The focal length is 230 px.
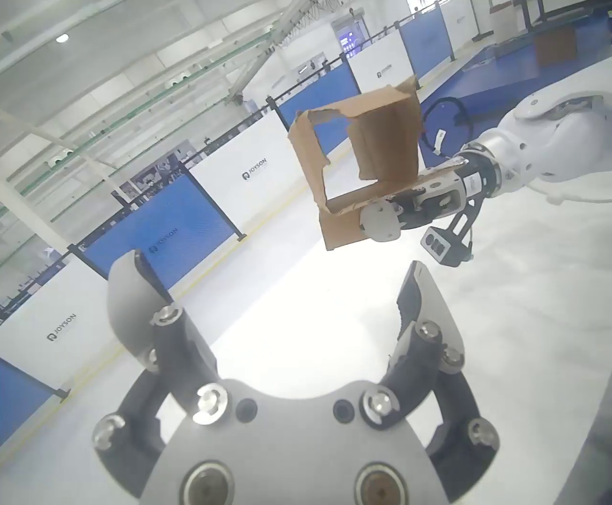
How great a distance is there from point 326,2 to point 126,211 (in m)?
5.213

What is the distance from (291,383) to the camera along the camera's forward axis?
1.310 ft

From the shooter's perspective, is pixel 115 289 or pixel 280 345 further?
pixel 280 345

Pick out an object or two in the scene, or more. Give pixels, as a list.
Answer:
- carton (382, 139)

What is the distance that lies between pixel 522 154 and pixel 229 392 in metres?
0.340

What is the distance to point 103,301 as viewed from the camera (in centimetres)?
265.2

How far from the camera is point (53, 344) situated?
2456 millimetres

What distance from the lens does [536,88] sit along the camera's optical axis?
425 mm

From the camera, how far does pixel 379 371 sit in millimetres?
334

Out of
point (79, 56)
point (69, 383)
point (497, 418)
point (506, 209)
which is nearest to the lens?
point (497, 418)

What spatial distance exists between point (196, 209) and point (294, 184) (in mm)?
1486

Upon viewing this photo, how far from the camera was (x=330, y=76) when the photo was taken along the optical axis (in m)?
3.300

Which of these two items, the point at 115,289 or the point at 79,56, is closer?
the point at 115,289

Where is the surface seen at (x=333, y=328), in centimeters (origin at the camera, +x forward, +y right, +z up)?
(43.8, 7.1, -14.6)

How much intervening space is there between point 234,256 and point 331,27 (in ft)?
16.610

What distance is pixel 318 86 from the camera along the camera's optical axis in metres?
3.258

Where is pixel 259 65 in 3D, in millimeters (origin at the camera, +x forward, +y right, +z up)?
(4870, -824, 4126)

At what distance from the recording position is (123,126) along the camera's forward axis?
4.236m
